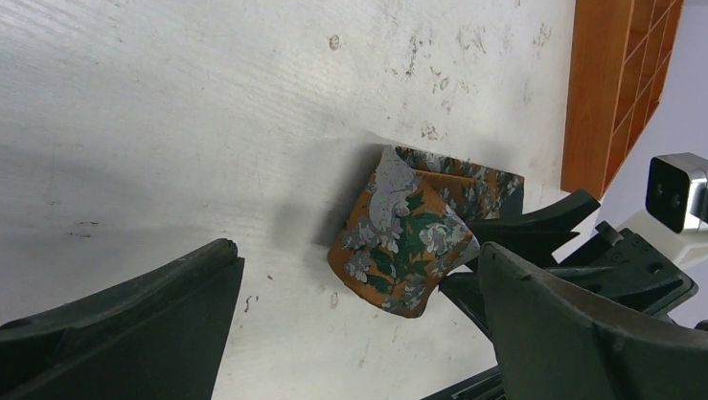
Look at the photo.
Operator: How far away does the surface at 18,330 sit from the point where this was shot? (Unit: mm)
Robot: 70 millimeters
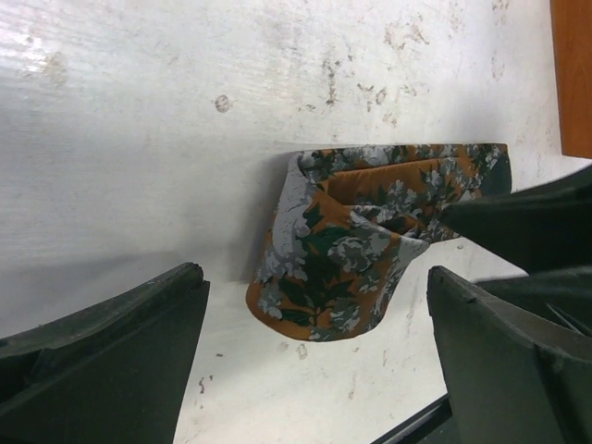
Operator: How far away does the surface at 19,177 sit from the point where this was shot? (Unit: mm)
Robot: 132 millimeters
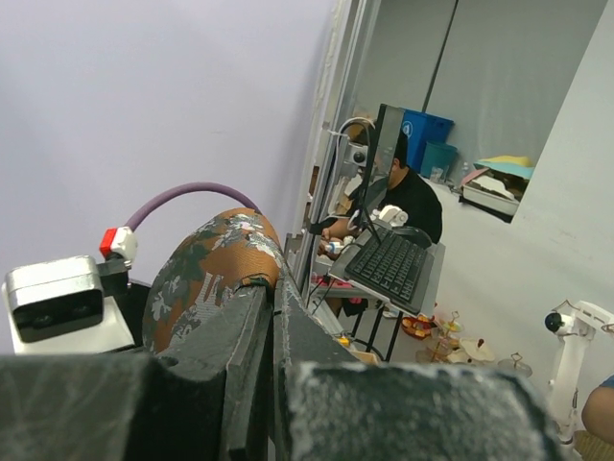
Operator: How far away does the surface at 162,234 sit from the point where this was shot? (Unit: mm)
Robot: 861 millimeters
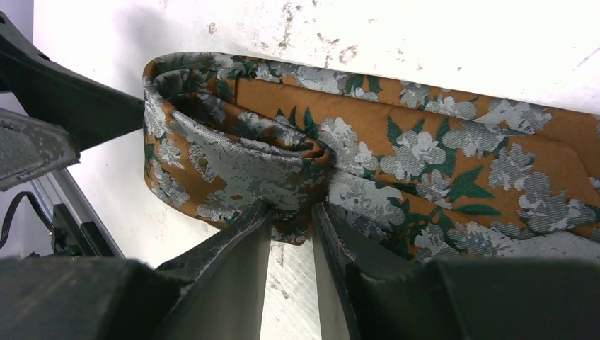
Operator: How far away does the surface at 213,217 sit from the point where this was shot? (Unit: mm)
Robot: 153 millimeters
